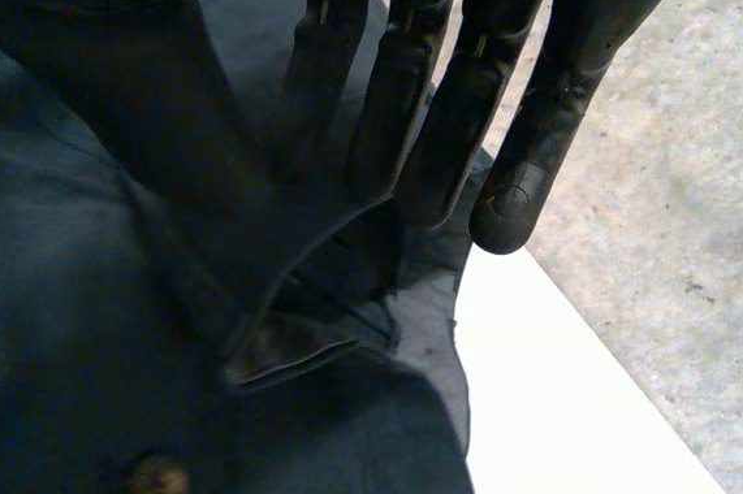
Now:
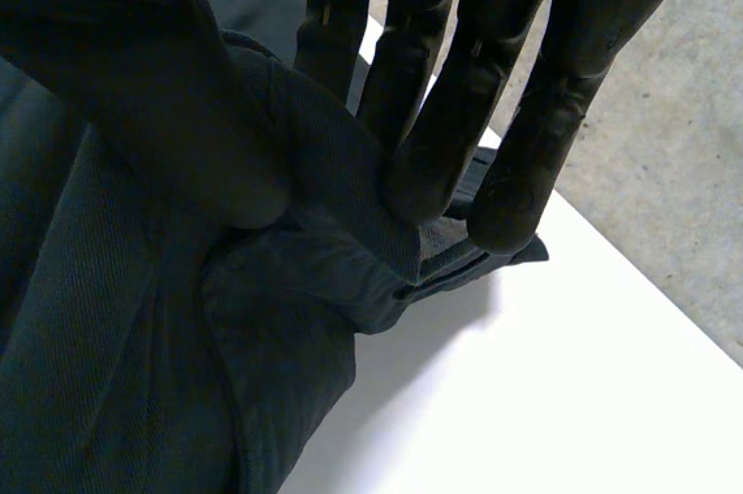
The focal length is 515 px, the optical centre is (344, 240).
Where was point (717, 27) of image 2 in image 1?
[679, 75]
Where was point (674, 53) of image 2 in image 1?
[635, 95]
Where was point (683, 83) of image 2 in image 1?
[641, 127]
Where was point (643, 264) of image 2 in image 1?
[582, 308]
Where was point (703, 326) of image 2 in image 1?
[634, 378]
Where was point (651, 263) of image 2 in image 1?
[590, 307]
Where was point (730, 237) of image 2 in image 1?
[670, 289]
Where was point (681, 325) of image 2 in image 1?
[615, 376]
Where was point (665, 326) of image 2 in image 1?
[600, 377]
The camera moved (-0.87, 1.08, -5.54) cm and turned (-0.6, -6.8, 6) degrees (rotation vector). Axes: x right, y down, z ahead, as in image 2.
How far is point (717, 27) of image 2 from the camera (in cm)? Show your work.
In image 1: (679, 75)
Lens distortion: small
Without the rotation = (679, 75) rotated by (0.6, 6.8, -6) degrees = (753, 13)
Parallax in x = 753 - 717 = 36 px
Pixels from centre = 753 - 344 = 409 px
Depth = (focal length * move right - pixels from centre * move ahead) / parallax = (515 * (-0.87) - 409 * (-5.54)) / 36 = (-448.05 - (-2265.86)) / 36 = 1817.81 / 36 = 50.5 cm
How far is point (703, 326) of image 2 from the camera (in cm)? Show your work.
In image 1: (634, 378)
Lens distortion: small
Without the rotation = (634, 378) rotated by (0.6, 6.8, -6) degrees = (734, 346)
Parallax in x = 734 - 703 = 31 px
Pixels from centre = 734 - 344 = 390 px
Depth = (focal length * move right - pixels from centre * move ahead) / parallax = (515 * (-0.87) - 390 * (-5.54)) / 31 = (-448.05 - (-2160.6)) / 31 = 1712.55 / 31 = 55.2 cm
